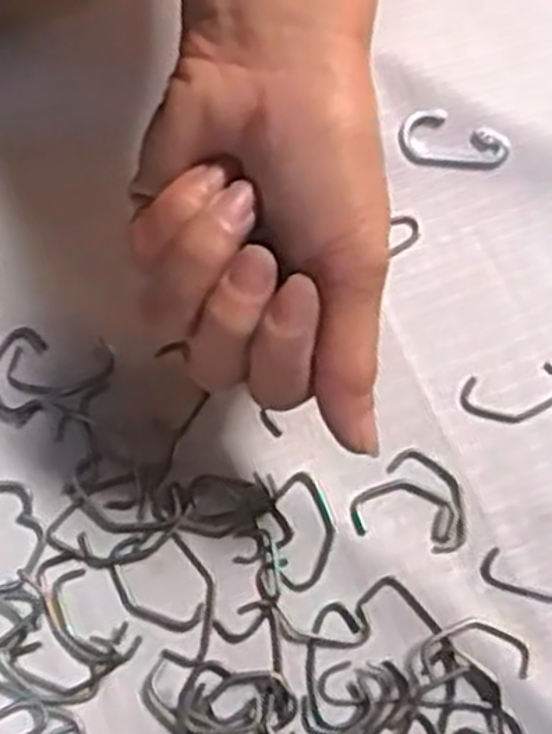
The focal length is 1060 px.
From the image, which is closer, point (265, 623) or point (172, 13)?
point (265, 623)

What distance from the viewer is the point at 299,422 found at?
1.145ft

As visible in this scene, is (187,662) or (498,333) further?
(498,333)

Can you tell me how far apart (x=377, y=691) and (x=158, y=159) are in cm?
17.3

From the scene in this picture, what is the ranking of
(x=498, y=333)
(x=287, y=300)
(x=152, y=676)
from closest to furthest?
(x=287, y=300), (x=152, y=676), (x=498, y=333)

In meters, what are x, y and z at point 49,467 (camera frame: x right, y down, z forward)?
(-0.075, 0.033, 0.343)

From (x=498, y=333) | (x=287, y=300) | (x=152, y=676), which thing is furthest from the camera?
(x=498, y=333)

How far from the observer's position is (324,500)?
0.342 metres

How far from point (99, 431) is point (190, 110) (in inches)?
4.52

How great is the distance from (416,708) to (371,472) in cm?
7.3

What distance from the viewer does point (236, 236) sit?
11.15 inches

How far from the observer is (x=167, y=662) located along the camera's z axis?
32.6 cm

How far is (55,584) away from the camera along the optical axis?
331mm

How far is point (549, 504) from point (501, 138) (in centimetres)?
12.8

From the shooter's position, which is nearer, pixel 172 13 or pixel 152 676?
pixel 152 676

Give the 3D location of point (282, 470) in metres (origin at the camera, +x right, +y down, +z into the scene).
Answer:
(0.002, 0.034, 0.345)

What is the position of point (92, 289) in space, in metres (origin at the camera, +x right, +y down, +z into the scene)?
(-0.063, -0.027, 0.361)

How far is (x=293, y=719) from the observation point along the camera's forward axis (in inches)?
12.66

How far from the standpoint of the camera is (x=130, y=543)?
33.8 centimetres

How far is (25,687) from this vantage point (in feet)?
1.055

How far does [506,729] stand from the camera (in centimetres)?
32.5

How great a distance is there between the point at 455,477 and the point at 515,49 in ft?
0.530

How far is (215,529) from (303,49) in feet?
0.497
